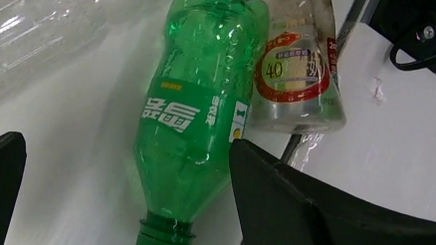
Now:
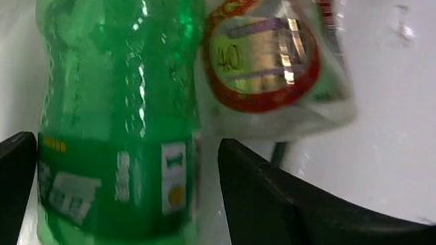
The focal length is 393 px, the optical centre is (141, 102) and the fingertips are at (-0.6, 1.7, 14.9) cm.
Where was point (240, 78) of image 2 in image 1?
[279, 81]
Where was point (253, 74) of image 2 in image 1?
[288, 79]
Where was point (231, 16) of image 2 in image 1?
[280, 45]
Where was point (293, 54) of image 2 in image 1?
[315, 71]
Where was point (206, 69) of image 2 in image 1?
[257, 76]
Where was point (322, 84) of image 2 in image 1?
[328, 92]
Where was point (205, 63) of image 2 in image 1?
[257, 72]
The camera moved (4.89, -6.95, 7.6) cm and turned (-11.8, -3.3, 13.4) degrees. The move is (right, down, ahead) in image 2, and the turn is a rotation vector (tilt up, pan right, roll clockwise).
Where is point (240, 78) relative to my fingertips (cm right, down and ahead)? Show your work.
Match in image 1: (279, 81)
Lens distortion: small
Without the rotation = (279, 81) rotated by (11.8, 3.3, -13.4) degrees = (292, -40)
Shift in y = -40 - 78 = -118 px
Pixels from centre = -40 - 102 = -142 px
Depth = (focal length · move down - pixels from centre · move ahead) / shift = (393 · (-6.95) - (-142) · 7.6) / (-118) = (-2731.35 - (-1079.2)) / (-118) = -1652.15 / (-118) = 14.0 cm
Right of the camera = (x - centre x) · depth / focal length = (240 - 141) · 14.0 / 393 = 3.5 cm
Down from the camera = (y - centre y) · depth / focal length = (78 - 102) · 14.0 / 393 = -0.9 cm
From the fingertips = (right, down, depth) - fingertips = (3.5, -0.9, 14.0) - (-0.6, 1.7, 14.9) = (4.1, -2.6, -0.9) cm
Between the fingers? no
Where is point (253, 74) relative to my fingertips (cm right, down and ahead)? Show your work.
Match in image 1: (288, 79)
Lens distortion: small
Without the rotation = (288, 79) rotated by (11.8, 3.3, -13.4) degrees = (302, -44)
Shift in y = -44 - 74 = -118 px
Pixels from centre = -44 - 102 = -146 px
Depth = (focal length · move down - pixels from centre · move ahead) / shift = (393 · (-6.95) - (-146) · 7.6) / (-118) = (-2731.35 - (-1109.6)) / (-118) = -1621.75 / (-118) = 13.7 cm
Right of the camera = (x - centre x) · depth / focal length = (253 - 141) · 13.7 / 393 = 3.9 cm
Down from the camera = (y - centre y) · depth / focal length = (74 - 102) · 13.7 / 393 = -1.0 cm
From the fingertips = (right, down, depth) - fingertips = (3.9, -1.0, 13.7) - (-0.6, 1.7, 14.9) = (4.5, -2.7, -1.2) cm
Between the fingers? no
